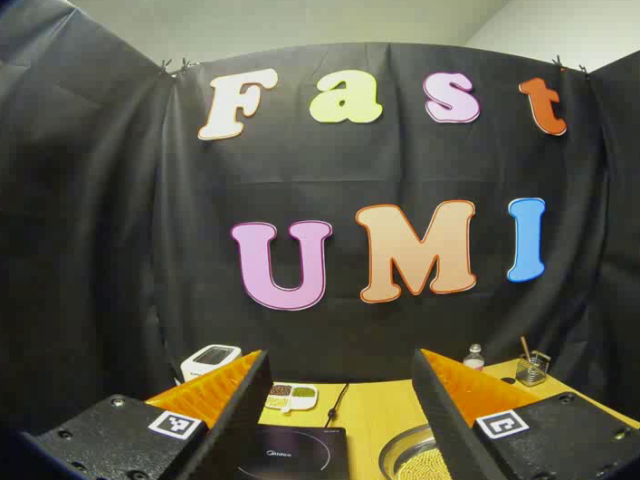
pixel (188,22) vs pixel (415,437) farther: pixel (188,22)
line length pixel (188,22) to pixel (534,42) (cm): 229.4
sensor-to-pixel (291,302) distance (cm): 84.4
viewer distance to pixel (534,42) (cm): 78.7
